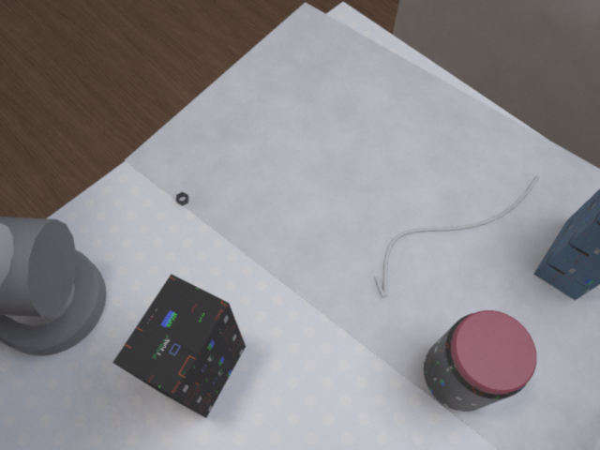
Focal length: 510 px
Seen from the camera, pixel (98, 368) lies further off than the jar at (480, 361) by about 122 mm.
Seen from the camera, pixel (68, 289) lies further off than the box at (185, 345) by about 117 mm.
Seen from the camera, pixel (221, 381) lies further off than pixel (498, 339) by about 79 mm.
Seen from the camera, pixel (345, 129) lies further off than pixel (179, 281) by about 292 mm.
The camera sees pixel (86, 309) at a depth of 611 mm.
